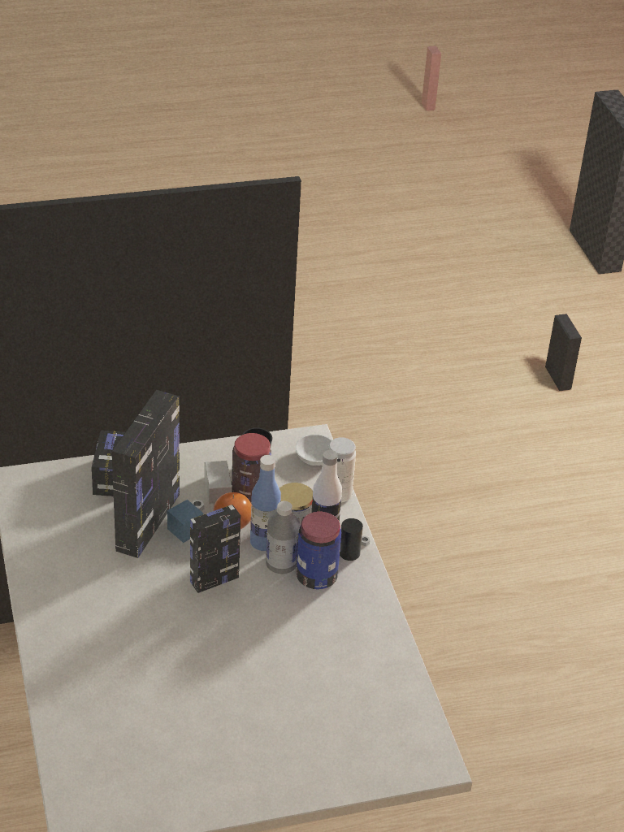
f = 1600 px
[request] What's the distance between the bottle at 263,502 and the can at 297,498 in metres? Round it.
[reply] Approx. 0.2m.
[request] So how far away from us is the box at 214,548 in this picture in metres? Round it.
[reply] Approx. 3.2m.
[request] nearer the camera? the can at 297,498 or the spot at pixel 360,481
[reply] The can at 297,498.
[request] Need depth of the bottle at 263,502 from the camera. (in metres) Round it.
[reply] Approx. 3.3m.
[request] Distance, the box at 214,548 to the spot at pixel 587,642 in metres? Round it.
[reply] Approx. 1.6m.
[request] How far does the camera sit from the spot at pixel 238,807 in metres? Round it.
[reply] Approx. 2.9m.
